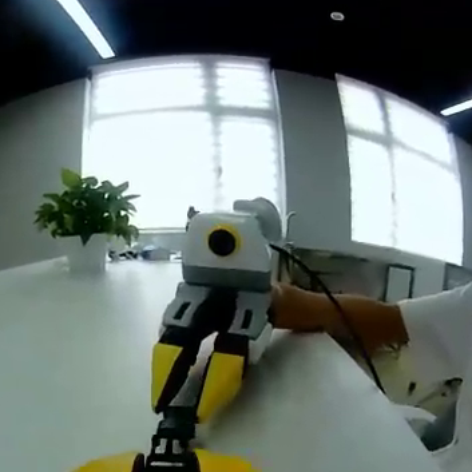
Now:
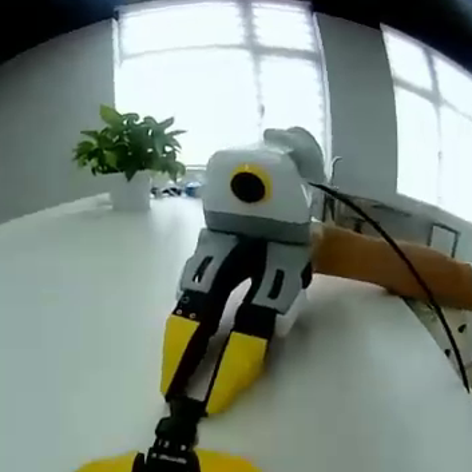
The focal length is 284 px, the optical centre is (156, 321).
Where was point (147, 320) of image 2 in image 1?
[76, 367]
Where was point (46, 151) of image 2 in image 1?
[14, 210]
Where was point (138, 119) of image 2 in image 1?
[96, 183]
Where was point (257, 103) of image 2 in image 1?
[214, 164]
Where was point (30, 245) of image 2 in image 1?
out of view
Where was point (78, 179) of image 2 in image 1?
[38, 242]
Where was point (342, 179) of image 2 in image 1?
[297, 234]
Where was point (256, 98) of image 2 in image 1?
[213, 159]
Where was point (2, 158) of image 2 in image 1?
out of view
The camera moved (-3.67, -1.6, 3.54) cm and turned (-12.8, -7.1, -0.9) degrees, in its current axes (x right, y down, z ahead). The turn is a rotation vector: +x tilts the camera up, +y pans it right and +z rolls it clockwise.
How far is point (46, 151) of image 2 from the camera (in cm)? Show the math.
Match in image 1: (14, 210)
Lens distortion: too large to triangulate
Estimated depth: about 210.8 cm
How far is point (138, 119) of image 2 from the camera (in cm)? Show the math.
Match in image 1: (96, 183)
Lens distortion: too large to triangulate
Estimated depth: about 78.2 cm
